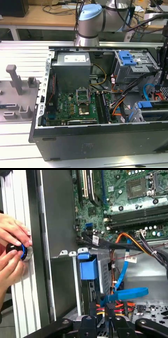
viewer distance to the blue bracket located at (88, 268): 20.8 centimeters.
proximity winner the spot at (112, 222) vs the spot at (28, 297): The spot at (112, 222).
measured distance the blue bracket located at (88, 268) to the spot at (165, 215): 20.3 centimeters.
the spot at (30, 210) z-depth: 22.7 centimeters.
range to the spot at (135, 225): 30.2 centimeters.
